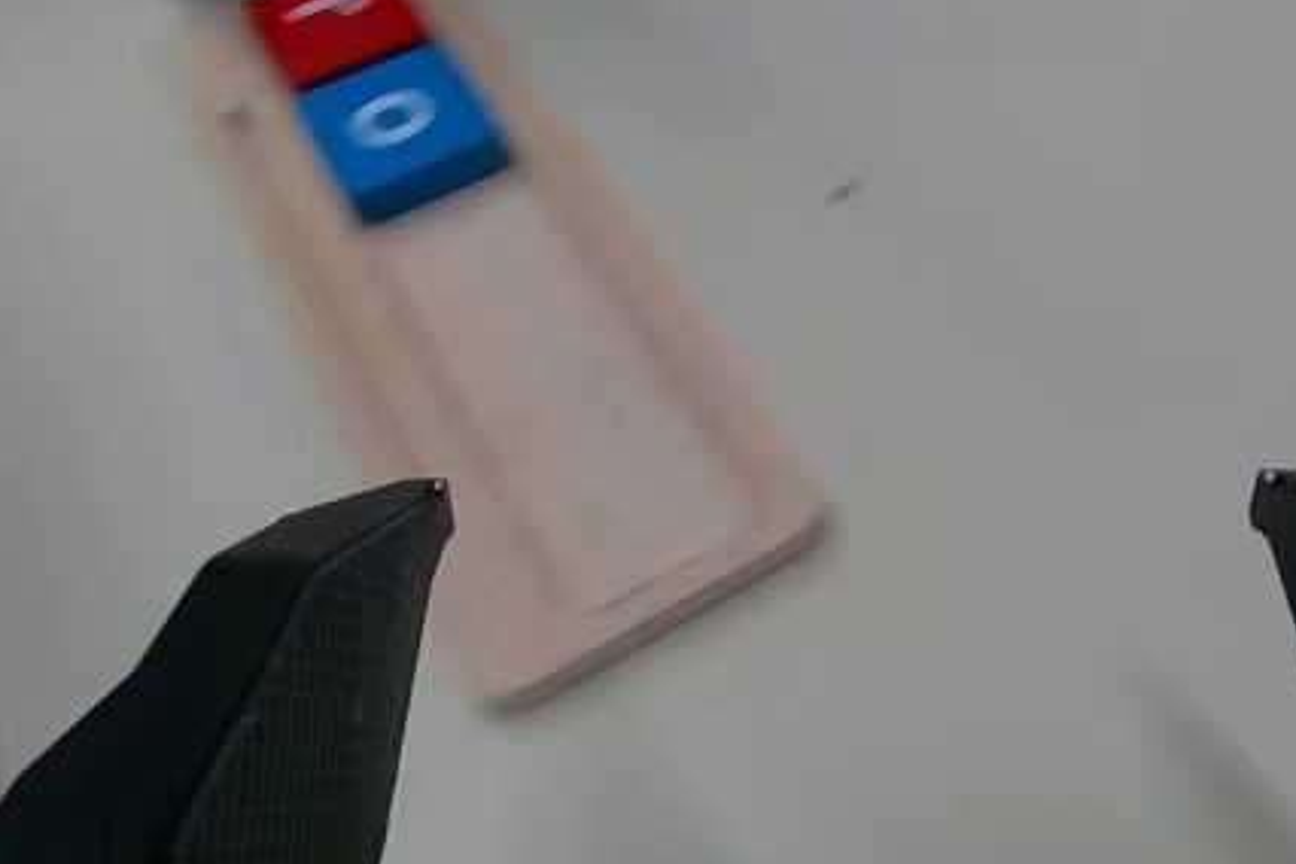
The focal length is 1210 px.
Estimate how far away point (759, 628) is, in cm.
18.5
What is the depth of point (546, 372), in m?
0.205
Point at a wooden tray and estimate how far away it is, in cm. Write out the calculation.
Position in the image: (503, 342)
Edge pixels: (329, 387), (627, 217)
Apparent size = sqrt((627 - 329)^2 + (387 - 217)^2) = 343 px
Actual size ≈ 6.1 cm
Depth = focal length * actual size / apparent size = 1210 * 6.1 / 343 = 21.5 cm
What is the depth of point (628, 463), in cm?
19.5
